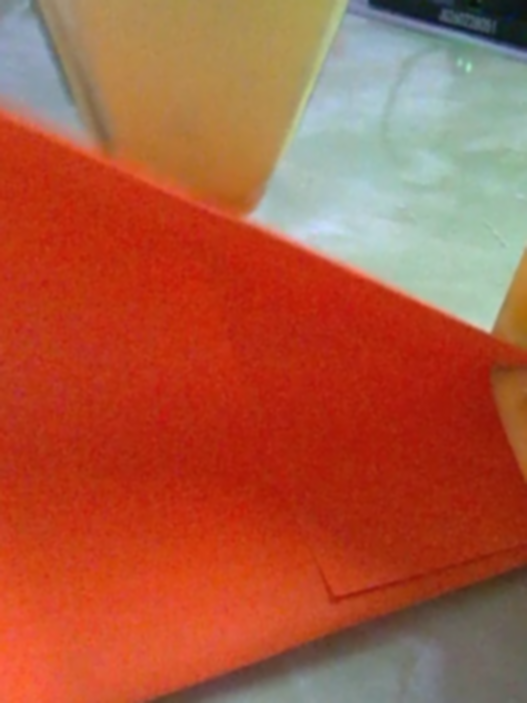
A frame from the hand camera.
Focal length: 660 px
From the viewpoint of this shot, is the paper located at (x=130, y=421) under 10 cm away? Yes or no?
Yes.

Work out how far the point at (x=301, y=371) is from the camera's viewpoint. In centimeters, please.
8.1

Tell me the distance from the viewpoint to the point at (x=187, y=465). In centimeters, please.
7.6

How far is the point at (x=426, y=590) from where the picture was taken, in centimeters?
7.2

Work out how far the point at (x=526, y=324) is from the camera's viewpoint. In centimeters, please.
7.8

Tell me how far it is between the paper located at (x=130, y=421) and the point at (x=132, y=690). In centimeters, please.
2.8

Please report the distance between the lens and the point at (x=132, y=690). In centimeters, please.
6.3

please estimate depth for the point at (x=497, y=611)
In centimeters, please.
7.3

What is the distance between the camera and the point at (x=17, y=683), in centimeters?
6.2

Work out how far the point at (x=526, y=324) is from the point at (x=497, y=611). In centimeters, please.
3.4

